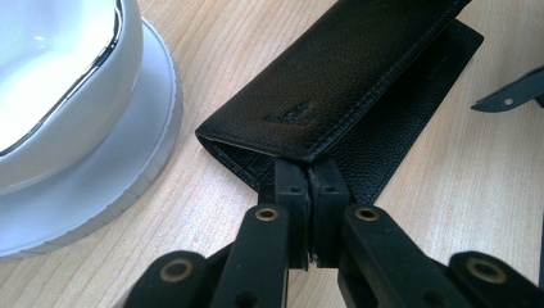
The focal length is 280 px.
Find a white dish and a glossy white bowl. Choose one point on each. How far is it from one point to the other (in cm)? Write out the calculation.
White dish: at (53, 212), depth ≈ 13.4 cm
Glossy white bowl: at (71, 41), depth ≈ 16.0 cm
Offset in the image plane ≈ 9.4 cm
Depth offset = 16.0 - 13.4 = 2.6 cm
Total distance = √(offset in the image plane² + depth offset²) = √(9.4² + 2.6²) = 9.8 cm
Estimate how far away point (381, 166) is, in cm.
16.0
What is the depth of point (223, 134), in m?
0.117
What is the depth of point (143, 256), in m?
0.142
